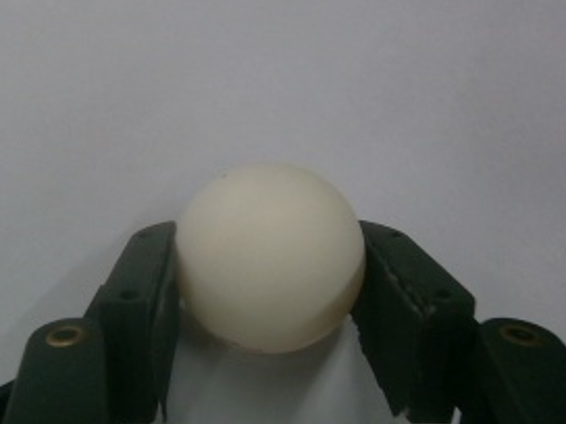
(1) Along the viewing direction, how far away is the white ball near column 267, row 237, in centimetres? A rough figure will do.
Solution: 7
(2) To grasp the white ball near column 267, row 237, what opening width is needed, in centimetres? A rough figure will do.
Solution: 3
